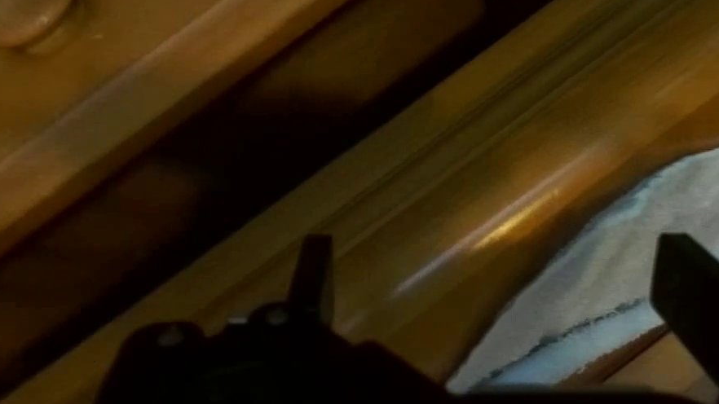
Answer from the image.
Operator: Say how far pixel (429, 48) is from pixel (478, 236). Report lengths in inches. Return JSON.
Robot: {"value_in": 11.9}
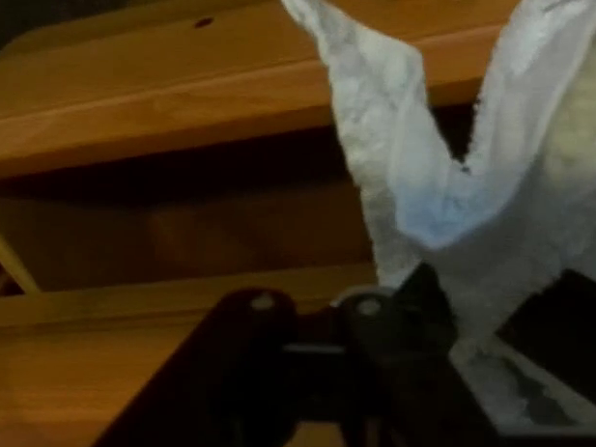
Operator: Say how far pixel (429, 78) is from pixel (109, 271). Report lengths in inches. Return JSON.
Robot: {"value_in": 11.2}
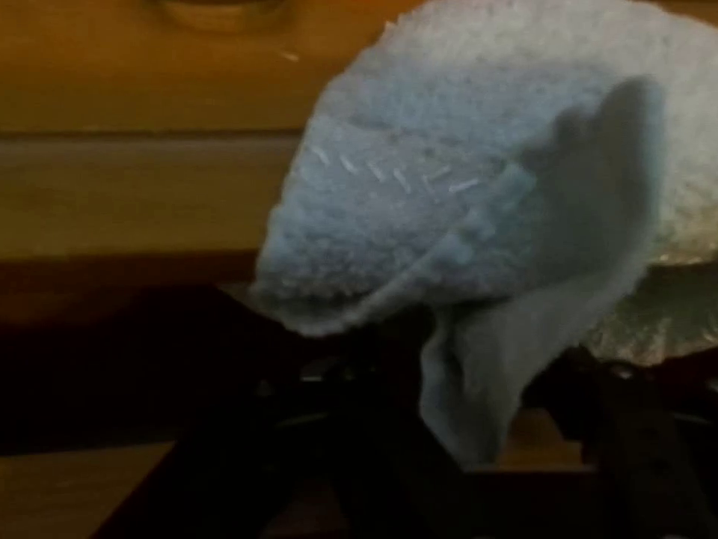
Operator: Say how far the light blue towel at (396, 171) is from pixel (365, 207). Report lengths in inches. Return JSON.
Robot: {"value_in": 0.4}
